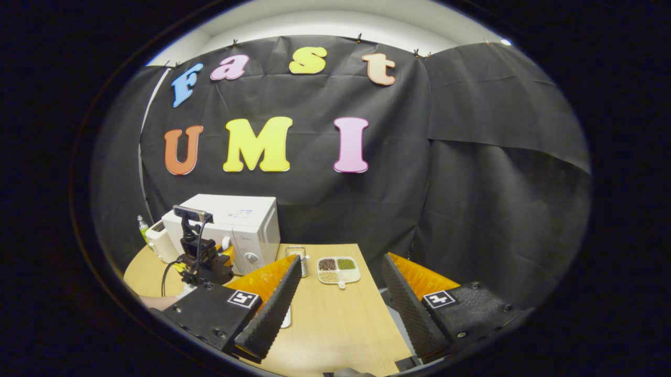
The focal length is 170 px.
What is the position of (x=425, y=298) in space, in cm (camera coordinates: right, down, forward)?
(4.8, 6.6, 6.5)

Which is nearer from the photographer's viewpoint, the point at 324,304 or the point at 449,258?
the point at 324,304

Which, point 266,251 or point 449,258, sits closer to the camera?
point 266,251

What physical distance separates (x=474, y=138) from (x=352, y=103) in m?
0.613

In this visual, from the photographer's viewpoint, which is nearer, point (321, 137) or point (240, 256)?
point (240, 256)

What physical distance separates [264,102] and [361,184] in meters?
0.697

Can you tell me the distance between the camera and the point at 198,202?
53.5 cm

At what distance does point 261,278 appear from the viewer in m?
0.098

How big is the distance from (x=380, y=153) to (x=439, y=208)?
0.436 metres

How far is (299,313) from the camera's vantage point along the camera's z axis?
14.24 inches

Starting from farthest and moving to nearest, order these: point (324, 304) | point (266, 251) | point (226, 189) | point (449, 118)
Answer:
point (226, 189) → point (449, 118) → point (266, 251) → point (324, 304)

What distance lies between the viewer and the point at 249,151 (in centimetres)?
74.1

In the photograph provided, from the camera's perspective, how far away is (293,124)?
73.8 cm

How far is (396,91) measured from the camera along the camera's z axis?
706 millimetres

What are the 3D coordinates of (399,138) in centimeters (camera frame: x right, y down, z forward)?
(32.0, -31.5, 78.9)

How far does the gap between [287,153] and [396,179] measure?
0.570 metres

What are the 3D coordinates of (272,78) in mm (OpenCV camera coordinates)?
(-344, -687, 648)

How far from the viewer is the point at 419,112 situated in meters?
0.738

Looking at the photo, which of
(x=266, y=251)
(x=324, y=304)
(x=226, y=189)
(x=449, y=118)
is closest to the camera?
(x=324, y=304)

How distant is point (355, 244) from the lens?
78.6 cm

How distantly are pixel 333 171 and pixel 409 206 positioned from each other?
47.3 centimetres

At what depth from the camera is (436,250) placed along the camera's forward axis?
709mm

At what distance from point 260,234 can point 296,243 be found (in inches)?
18.46
